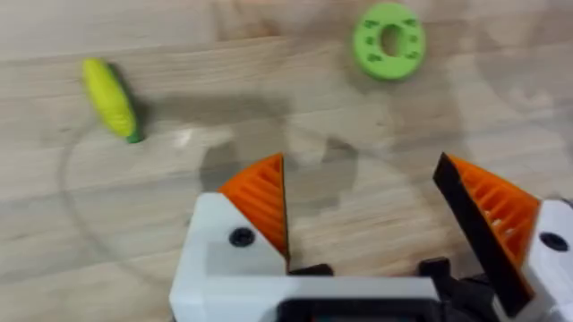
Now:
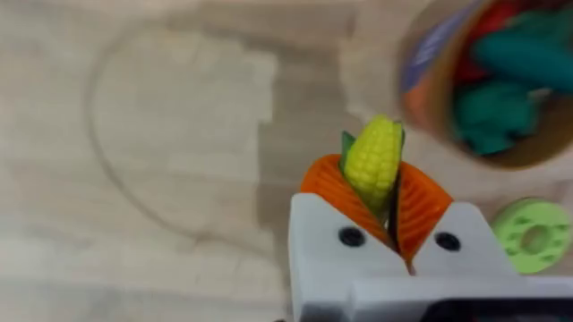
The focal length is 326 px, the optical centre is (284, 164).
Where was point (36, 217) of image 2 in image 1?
out of view
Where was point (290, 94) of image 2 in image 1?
out of view
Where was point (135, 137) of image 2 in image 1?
out of view
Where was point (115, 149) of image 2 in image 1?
out of view
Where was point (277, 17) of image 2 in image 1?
out of view
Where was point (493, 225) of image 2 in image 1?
[351, 40]
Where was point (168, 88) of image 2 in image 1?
out of view
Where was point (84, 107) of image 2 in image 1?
out of view
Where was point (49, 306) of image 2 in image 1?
out of view
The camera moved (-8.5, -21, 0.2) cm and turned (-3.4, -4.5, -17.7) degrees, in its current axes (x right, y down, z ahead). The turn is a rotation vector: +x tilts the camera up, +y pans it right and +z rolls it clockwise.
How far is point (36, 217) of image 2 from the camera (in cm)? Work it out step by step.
Match in image 1: out of view, so can't triangulate
Depth by eye ≈ 33.9 cm
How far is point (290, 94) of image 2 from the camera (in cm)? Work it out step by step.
Match in image 1: out of view, so can't triangulate
Depth by eye ≈ 32.9 cm
